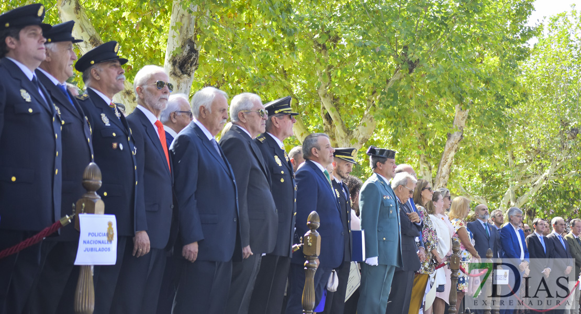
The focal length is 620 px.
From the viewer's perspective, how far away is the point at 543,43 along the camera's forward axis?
27.0 m

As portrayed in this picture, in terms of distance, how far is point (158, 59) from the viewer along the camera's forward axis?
39.2 ft

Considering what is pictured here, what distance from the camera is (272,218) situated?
202 inches

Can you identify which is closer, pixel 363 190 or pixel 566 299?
pixel 363 190

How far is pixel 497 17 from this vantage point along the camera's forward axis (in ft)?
56.3

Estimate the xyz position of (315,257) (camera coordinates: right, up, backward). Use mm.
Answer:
(229, -902, -5594)

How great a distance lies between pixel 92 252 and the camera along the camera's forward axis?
10.5 feet

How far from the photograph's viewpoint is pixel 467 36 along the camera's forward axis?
15.0 m

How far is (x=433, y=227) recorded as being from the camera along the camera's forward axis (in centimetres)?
838

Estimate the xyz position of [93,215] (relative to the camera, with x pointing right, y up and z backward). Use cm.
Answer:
(-101, -30, -318)

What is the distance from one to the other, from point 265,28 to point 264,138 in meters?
5.91

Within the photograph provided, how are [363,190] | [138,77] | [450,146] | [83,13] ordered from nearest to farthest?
1. [138,77]
2. [363,190]
3. [83,13]
4. [450,146]

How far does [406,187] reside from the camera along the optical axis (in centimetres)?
775

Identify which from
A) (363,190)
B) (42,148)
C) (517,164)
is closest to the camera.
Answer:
(42,148)

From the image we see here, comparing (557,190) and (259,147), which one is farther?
(557,190)

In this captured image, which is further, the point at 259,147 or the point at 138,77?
the point at 259,147

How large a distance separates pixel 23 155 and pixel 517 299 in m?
11.5

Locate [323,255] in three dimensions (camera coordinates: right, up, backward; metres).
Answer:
(0.32, -0.96, -6.06)

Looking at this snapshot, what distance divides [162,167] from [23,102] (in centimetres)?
124

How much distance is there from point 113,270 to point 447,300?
6645mm

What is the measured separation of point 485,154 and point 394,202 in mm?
13080

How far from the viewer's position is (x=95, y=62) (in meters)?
4.19

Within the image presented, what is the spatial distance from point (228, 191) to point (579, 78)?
2543 centimetres
